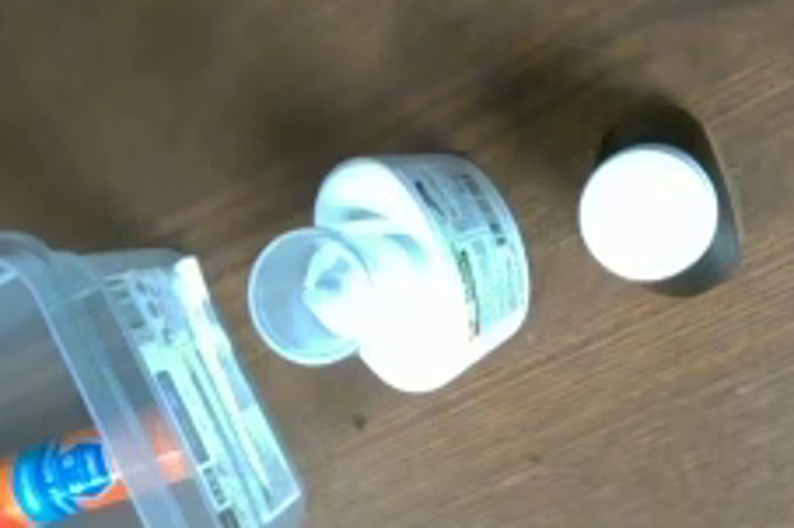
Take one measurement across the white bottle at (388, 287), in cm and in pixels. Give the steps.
Physical size ~ 5.5 cm
Edge pixels: (388, 159), (388, 379)
Apparent size = 379 - 159 = 220 px
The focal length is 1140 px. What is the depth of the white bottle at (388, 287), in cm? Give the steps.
Distance = focal length * physical size / apparent size = 1140 * 5.5 / 220 = 28.5 cm
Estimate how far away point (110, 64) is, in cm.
40.9
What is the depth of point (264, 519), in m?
0.36
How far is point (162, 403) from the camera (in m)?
0.33
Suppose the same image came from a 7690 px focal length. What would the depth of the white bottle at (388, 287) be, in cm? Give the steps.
Distance = focal length * physical size / apparent size = 7690 * 5.5 / 220 = 192.2 cm
